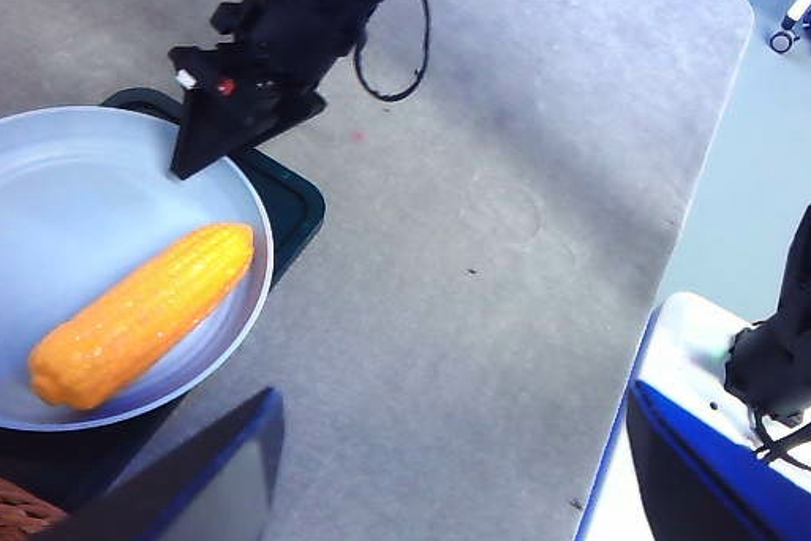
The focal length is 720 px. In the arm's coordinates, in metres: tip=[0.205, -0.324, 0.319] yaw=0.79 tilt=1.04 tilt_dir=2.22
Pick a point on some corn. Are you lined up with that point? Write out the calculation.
Corn: at (143, 314)
Spot straight below the gripper: below the image
Offset right in the image ≈ -0.113 m
Offset up in the image ≈ 0.147 m
Image right, in the arm's axes = (cos(yaw), sin(yaw)) = (cos(0.79), sin(0.79)) = (0.704, 0.710)
Image up, in the arm's axes = (-sin(yaw), cos(yaw)) = (-0.710, 0.704)
Move = offset right × image right + offset up × image up = -0.113 × (0.704, 0.710) + 0.147 × (-0.710, 0.704) = (-0.184, 0.023) m
New position = tip + move = (0.205, -0.324) + (-0.184, 0.023) = (0.021, -0.301) m
Length of the move = √((-0.184)² + 0.023²) = 0.185 m
Lined up (within 0.02 m)? 0.185 ≥ 0.02, so no
